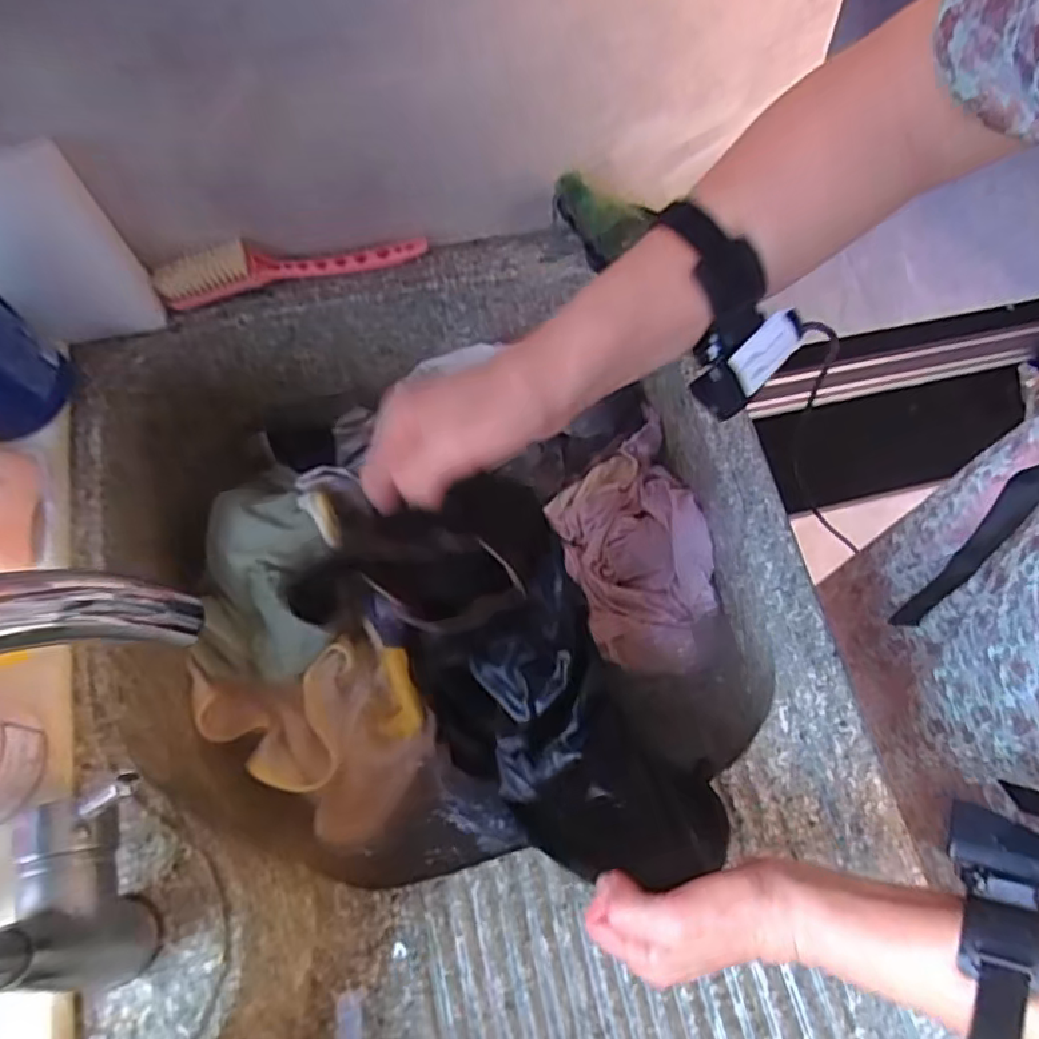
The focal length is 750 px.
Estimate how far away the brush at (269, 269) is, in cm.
63.1
